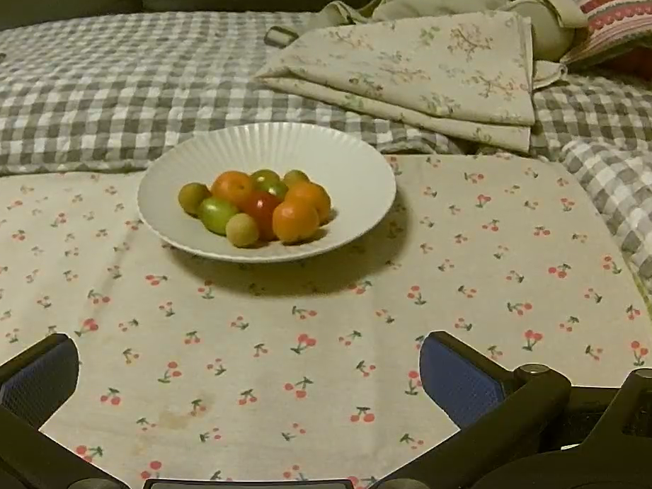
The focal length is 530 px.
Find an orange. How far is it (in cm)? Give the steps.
Position in the image: (294, 221)
Edges: (273, 222), (318, 220)
Apparent size = sqrt((318 - 273)**2 + (222 - 220)**2) = 45 px
Physical size ~ 3.3 cm
Depth = focal length * physical size / apparent size = 530 * 3.3 / 45 = 38.9 cm
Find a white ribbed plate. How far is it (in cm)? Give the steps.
Position in the image: (357, 176)
Edges: (138, 199), (395, 186)
Apparent size = sqrt((395 - 138)**2 + (199 - 186)**2) = 257 px
Physical size ~ 21.0 cm
Depth = focal length * physical size / apparent size = 530 * 21.0 / 257 = 43.3 cm
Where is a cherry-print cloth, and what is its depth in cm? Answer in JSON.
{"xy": [212, 371], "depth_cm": 32.4}
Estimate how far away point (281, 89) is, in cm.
55.3
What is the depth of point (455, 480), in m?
0.058
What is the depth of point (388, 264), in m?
0.394
